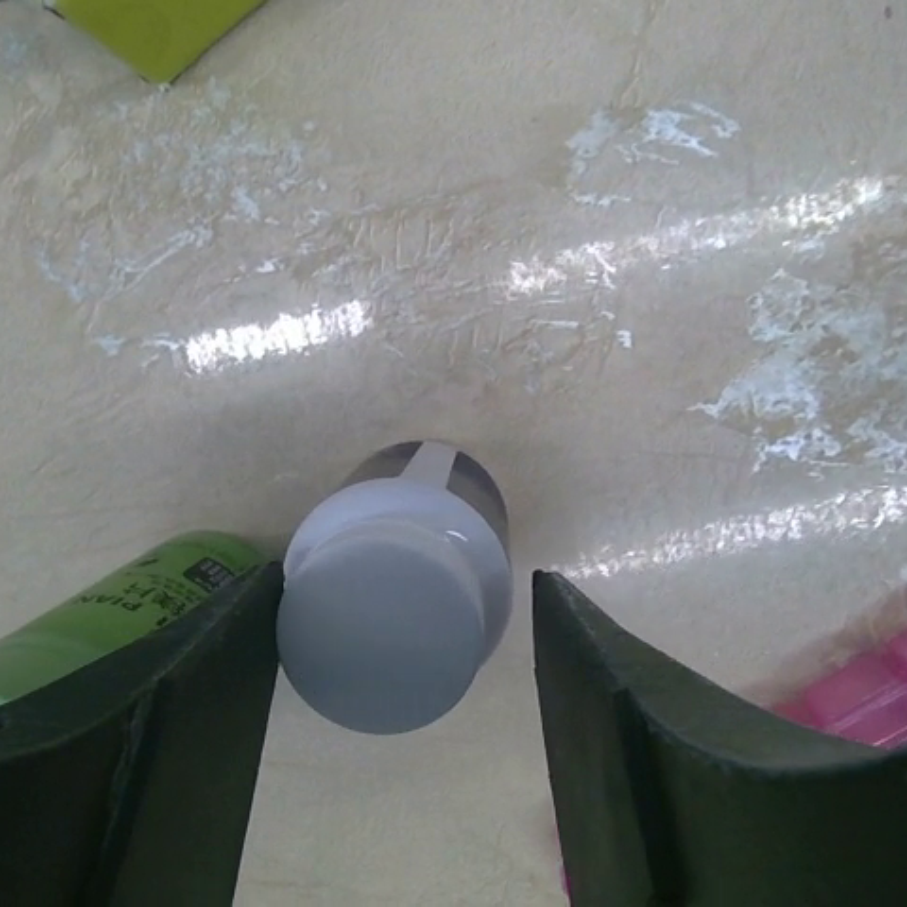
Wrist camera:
> The green tube gets reached by a sideways scan starting at the image centre if the scan goes which way, right or left?
A) right
B) left
B
> If the arm picks up the green tube and sets it down on the small white-capped bottle at (397, 609), is its sideways motion in the image leftward?
A) no
B) yes
A
